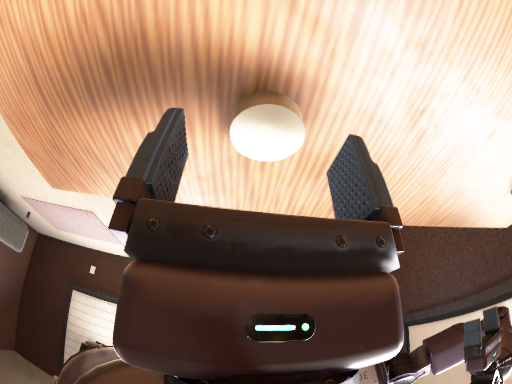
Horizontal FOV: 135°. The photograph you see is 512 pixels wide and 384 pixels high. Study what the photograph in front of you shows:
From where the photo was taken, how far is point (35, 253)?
2971 millimetres

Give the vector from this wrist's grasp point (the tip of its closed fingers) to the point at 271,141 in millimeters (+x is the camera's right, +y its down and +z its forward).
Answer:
(6, -9, 34)

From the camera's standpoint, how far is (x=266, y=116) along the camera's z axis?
14.3 centimetres

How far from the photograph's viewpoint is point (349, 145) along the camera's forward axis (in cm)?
11.7

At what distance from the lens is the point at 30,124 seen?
0.147 meters

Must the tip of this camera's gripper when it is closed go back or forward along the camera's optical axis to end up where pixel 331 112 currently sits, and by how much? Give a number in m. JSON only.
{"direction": "forward", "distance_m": 0.029}

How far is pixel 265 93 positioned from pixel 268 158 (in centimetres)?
5.5

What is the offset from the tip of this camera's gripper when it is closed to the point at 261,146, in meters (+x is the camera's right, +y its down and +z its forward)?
(-0.001, -0.006, 0.039)

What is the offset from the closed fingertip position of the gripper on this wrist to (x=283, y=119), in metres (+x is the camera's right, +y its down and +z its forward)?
(0.014, -0.021, 0.017)

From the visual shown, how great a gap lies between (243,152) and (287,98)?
5.5 centimetres

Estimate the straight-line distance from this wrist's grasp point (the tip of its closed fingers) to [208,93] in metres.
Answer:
0.062

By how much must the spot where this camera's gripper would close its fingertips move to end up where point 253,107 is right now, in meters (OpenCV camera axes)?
(-0.007, -0.026, 0.009)

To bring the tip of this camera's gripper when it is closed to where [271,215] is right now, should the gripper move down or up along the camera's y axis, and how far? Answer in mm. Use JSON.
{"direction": "down", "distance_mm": 37}

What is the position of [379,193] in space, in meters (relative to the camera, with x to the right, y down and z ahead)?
(0.059, 0.001, 0.092)

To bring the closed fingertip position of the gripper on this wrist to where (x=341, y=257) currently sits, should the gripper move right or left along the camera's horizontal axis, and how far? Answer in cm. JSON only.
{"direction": "right", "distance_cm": 2.2}

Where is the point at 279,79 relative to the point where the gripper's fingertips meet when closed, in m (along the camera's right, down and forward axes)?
(0.011, -0.048, 0.008)

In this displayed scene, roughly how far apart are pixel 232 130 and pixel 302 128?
0.167ft

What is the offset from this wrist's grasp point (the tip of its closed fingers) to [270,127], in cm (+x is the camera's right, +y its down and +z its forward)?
(0.5, -1.7, 2.3)

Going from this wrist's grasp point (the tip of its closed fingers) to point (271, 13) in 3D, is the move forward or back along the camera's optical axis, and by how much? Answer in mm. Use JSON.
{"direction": "back", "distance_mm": 30}

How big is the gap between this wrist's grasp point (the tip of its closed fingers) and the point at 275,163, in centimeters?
8.2
